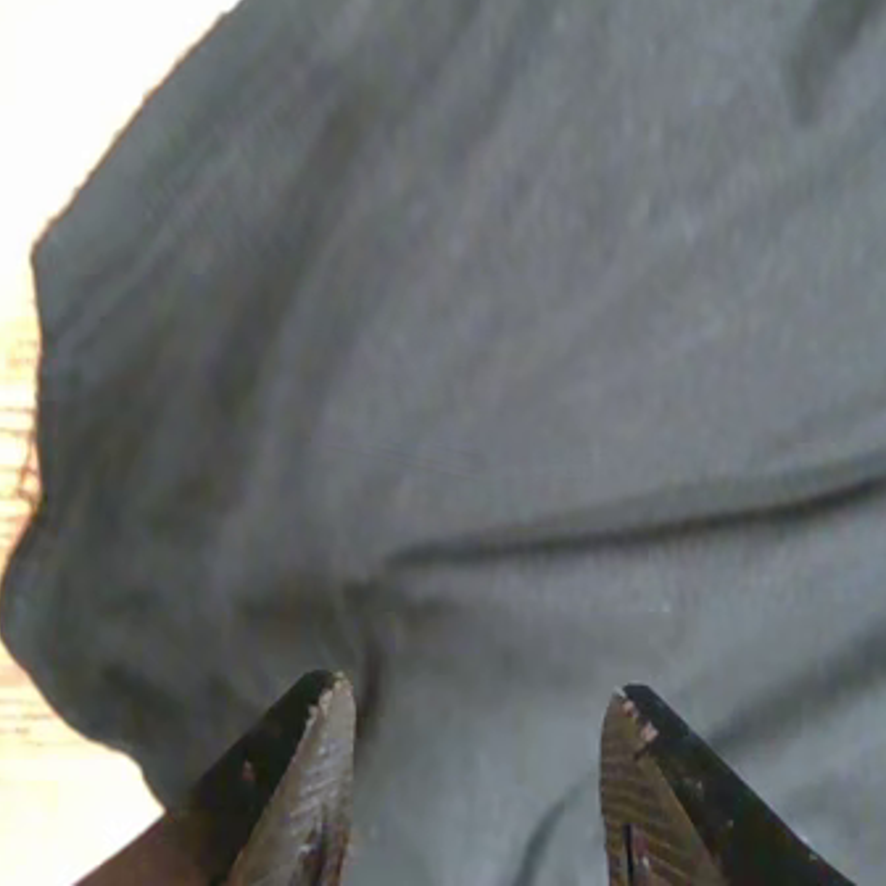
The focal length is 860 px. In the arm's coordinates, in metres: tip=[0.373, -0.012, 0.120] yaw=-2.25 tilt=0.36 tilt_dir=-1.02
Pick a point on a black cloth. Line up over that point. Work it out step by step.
Black cloth: at (681, 301)
Spot straight below the gripper: (418, 485)
Error right in the picture ≈ 0.069 m
Error up in the picture ≈ 0.048 m
Picture right, in the arm's axes = (cos(yaw), sin(yaw)) = (cos(-2.25), sin(-2.25)) = (-0.628, -0.778)
Picture up, in the arm's axes = (-sin(yaw), cos(yaw)) = (0.778, -0.628)
Move = error right × picture right + error up × picture up = 0.069 × (-0.628, -0.778) + 0.048 × (0.778, -0.628) = (-0.006, -0.084) m
Target = tip + move = (0.373, -0.012) + (-0.006, -0.084) = (0.367, -0.096) m
Distance to move = √((-0.006)² + (-0.084)²) = 0.084 m
Lined up before the move (within 0.02 m)? 0.084 ≥ 0.02, so no
